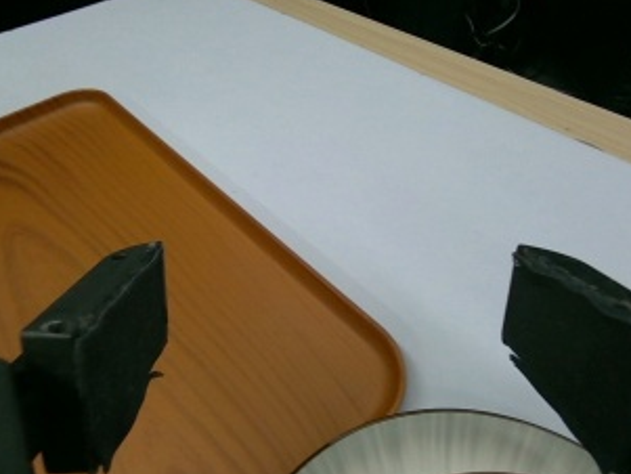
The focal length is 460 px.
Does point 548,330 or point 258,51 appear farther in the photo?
point 258,51

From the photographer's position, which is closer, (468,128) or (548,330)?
(548,330)

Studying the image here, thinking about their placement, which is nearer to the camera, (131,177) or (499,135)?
(131,177)

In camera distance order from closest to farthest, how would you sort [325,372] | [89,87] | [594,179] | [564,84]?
[325,372] → [594,179] → [89,87] → [564,84]

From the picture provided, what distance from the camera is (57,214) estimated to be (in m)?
0.30

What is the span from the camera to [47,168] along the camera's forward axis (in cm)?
33.9

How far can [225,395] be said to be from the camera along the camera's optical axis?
22.0cm

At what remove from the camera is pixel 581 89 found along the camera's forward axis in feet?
4.93

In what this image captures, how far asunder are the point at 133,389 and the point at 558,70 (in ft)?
5.92

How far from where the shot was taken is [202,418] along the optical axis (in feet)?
0.70

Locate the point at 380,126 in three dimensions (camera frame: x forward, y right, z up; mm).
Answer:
(374, 52, 90)

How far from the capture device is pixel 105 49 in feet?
1.57

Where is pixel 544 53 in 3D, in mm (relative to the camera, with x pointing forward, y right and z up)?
(1599, 785, 633)

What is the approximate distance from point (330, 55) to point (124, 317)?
434 millimetres

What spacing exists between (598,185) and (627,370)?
0.30 metres

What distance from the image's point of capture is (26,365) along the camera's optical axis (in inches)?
2.42

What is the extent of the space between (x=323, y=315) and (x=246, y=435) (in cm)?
7.4

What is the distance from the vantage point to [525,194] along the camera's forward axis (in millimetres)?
319

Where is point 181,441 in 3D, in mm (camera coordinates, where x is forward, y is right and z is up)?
(205, -61, -93)

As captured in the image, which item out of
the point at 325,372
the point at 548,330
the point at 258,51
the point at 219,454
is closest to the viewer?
the point at 548,330

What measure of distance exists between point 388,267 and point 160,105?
25.9 cm

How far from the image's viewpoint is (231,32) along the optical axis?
0.50 meters

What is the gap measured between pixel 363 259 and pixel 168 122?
0.706 feet
